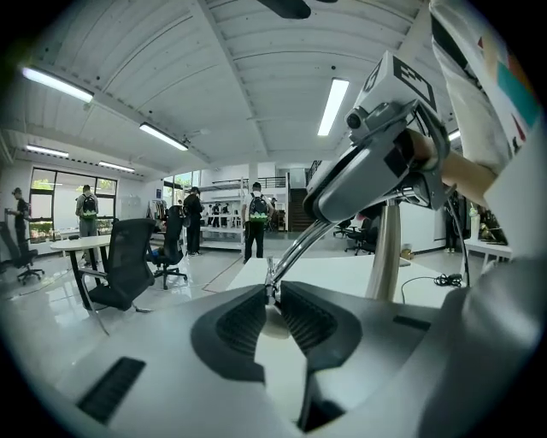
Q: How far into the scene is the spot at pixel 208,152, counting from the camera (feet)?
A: 10.8 feet.
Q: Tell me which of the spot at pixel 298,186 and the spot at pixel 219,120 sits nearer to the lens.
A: The spot at pixel 219,120.
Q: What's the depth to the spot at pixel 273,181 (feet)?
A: 16.5 feet.
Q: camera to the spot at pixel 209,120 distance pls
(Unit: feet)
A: 6.6 feet.
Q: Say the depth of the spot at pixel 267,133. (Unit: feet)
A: 8.8 feet.
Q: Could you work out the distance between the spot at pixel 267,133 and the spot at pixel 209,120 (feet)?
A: 4.3 feet.
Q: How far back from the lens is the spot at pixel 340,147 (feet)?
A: 9.8 feet.
